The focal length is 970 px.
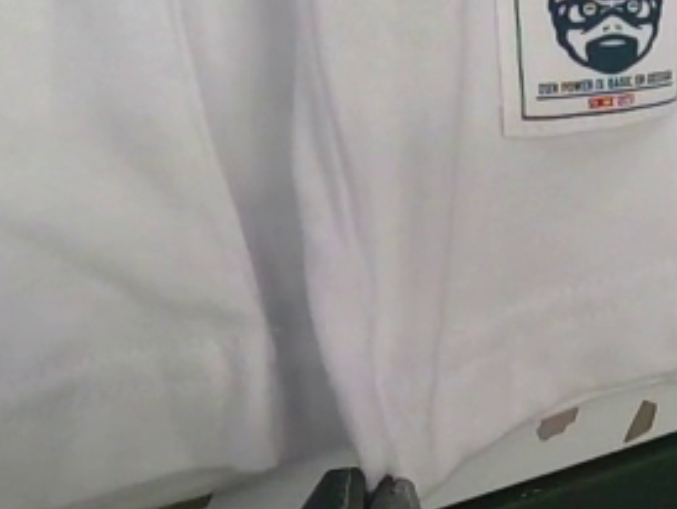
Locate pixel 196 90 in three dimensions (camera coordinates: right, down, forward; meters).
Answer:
(-0.023, -0.026, 0.161)

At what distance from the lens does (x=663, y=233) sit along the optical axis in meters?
0.179

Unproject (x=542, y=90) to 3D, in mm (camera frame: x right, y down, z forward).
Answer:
(35, -28, 164)

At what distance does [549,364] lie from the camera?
17.6cm

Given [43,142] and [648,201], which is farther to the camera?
[648,201]

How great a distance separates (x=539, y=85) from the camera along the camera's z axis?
16.4 cm

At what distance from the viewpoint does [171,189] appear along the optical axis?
0.162 meters

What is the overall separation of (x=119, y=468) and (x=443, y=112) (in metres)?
0.081

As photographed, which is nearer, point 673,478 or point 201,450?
point 201,450

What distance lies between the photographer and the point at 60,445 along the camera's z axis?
162mm

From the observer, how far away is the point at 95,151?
0.158m

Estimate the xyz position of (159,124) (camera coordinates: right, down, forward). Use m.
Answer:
(-0.028, -0.020, 0.160)

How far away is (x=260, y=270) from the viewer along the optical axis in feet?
0.549

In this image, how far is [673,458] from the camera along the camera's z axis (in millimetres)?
197

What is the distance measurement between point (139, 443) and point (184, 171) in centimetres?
4.7

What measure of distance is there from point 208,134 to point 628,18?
0.244 ft

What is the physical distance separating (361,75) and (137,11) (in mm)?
36

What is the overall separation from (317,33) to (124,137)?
0.036 m

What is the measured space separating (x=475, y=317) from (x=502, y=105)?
0.037 meters

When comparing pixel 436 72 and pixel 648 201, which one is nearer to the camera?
pixel 436 72

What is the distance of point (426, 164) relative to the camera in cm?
15.8
